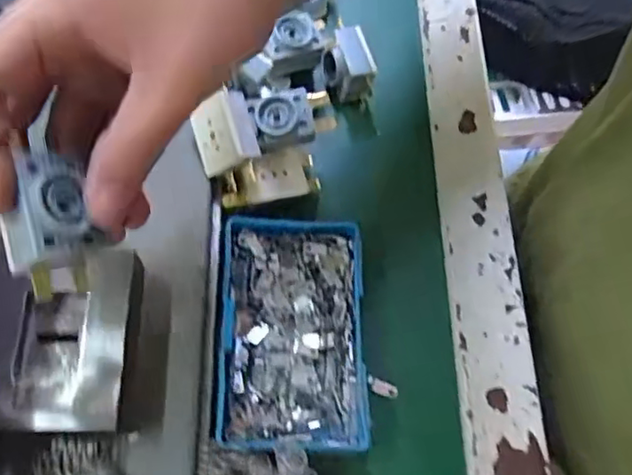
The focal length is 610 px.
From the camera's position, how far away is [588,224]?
33.8cm

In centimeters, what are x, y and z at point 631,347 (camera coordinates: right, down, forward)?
(15.2, 5.3, 30.6)

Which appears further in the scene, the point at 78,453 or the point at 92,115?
the point at 78,453

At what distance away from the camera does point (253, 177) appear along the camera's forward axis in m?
0.330

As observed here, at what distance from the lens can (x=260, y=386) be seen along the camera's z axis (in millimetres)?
302

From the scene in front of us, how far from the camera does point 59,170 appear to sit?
0.664 feet

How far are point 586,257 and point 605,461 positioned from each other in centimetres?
10.5

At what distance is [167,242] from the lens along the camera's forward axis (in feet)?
1.012

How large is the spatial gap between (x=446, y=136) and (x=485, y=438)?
175 millimetres

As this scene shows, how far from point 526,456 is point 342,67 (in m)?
0.235

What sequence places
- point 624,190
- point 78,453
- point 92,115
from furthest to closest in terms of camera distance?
point 624,190 > point 78,453 > point 92,115

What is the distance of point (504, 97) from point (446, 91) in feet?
0.968

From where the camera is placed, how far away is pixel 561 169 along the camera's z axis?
39.0 cm

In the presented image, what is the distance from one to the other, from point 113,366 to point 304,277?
0.111 metres

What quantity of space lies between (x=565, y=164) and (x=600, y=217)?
67 mm

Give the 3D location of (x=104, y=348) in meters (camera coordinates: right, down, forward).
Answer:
(-0.092, 0.048, 0.258)

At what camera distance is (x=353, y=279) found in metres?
0.317

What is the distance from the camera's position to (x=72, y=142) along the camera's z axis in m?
0.227

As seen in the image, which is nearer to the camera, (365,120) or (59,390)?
(59,390)

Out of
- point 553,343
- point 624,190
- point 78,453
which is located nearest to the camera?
point 78,453

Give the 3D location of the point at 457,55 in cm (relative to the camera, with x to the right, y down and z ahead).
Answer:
(9.2, -11.9, 40.3)

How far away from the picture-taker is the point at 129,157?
7.98 inches
